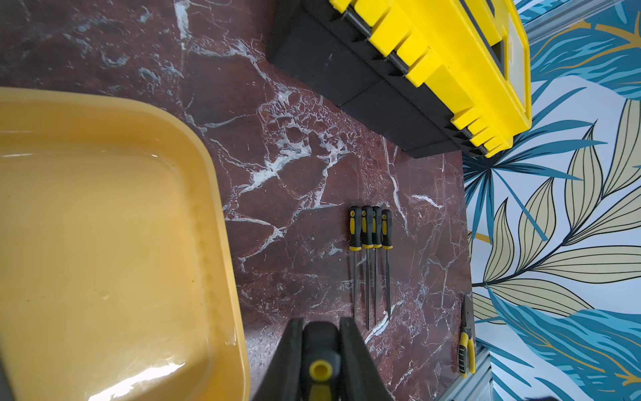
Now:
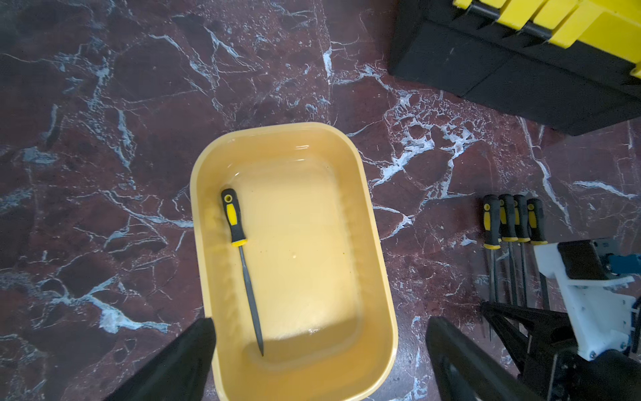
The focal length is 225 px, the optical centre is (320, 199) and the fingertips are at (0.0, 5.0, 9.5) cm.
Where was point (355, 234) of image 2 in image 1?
[207, 256]
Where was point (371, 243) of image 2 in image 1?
[221, 269]
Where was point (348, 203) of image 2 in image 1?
[199, 215]
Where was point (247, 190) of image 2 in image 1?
out of view
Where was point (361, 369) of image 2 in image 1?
out of view
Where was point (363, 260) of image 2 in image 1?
[215, 289]
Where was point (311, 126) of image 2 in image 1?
[140, 108]
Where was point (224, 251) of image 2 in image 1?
out of view
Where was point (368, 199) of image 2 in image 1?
[219, 213]
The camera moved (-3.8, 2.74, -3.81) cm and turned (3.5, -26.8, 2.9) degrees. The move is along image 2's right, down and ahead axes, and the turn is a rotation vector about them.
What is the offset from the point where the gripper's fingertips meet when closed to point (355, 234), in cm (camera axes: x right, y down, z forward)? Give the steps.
In image 1: (207, 256)
Lens distortion: small
Corrected for the turn = (207, 256) rotated by (-3.5, 26.8, -2.9) degrees = (323, 267)
Shift in y = 267 - 234 = 33 px
Pixels from centre = 267 - 199 = 68 px
Depth = (focal length · move down - pixels from centre · move ahead) / shift = (225 · 2.74 - 68 · (-3.81)) / 33 = (616.5 - (-259.08)) / 33 = 875.58 / 33 = 26.5 cm
Right of the camera ≈ 4.2 cm
Down from the camera ≈ 3.8 cm
From the fingertips = (right, down, depth) - fingertips = (4.2, 3.8, 26.5) - (0.0, 5.0, 9.5) = (4.2, -1.2, 17.0) cm
Would closing now pinch that exact spot? no
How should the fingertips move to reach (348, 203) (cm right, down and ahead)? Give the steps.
In image 1: (199, 215)
Lens distortion: small
Corrected for the turn = (199, 215) rotated by (-3.5, 26.8, -2.9) degrees = (315, 229)
Shift in x = 315 - 348 = -33 px
Pixels from centre = 315 - 320 = -5 px
Depth = (focal length · move right - pixels from centre · move ahead) / shift = (225 · (-3.8) - (-5) · (-3.81)) / (-33) = (-855 - 19.05) / (-33) = -874.05 / (-33) = 26.5 cm
Right of the camera = (x - centre x) · depth / focal length = (348 - 320) · 26.5 / 225 = 3.3 cm
Down from the camera = (y - centre y) · depth / focal length = (203 - 199) · 26.5 / 225 = 0.5 cm
From the fingertips = (right, down, depth) - fingertips = (3.3, 0.5, 26.5) - (0.0, 5.0, 9.5) = (3.3, -4.5, 17.0) cm
Would closing now pinch that exact spot? no
